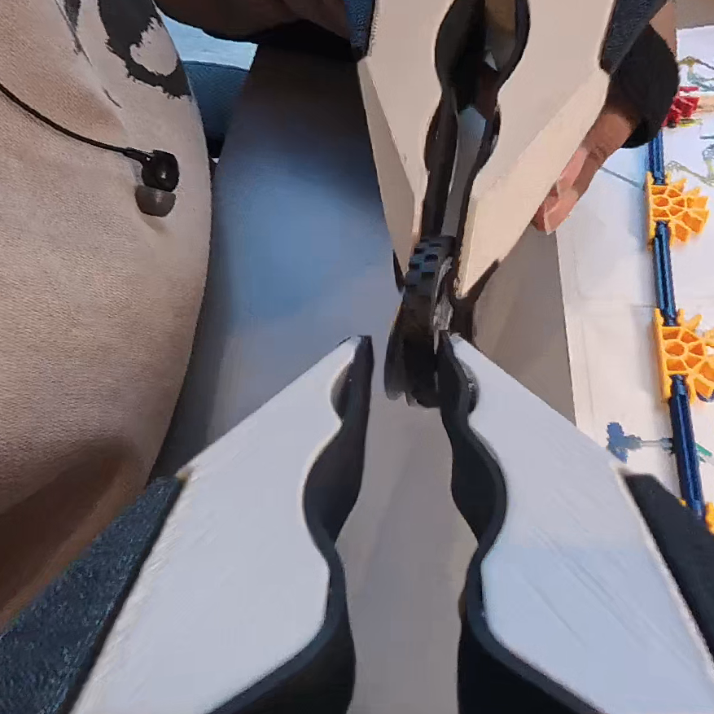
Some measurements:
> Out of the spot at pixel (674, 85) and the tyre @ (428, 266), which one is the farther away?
spot at pixel (674, 85)
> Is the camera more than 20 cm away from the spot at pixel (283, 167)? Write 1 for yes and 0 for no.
1
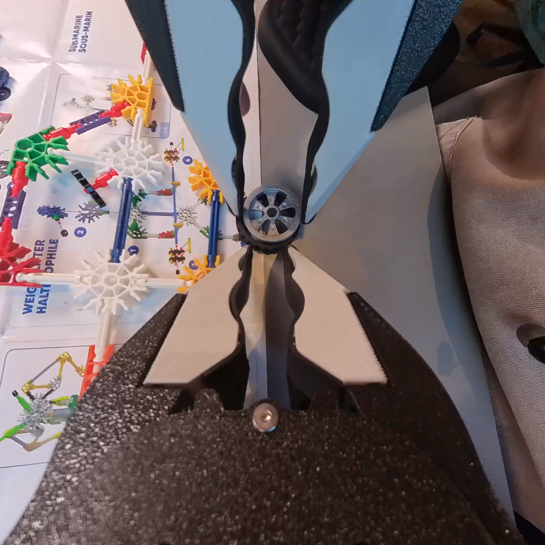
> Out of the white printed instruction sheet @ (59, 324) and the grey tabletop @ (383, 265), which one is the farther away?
grey tabletop
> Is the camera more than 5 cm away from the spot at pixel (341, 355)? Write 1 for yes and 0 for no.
1
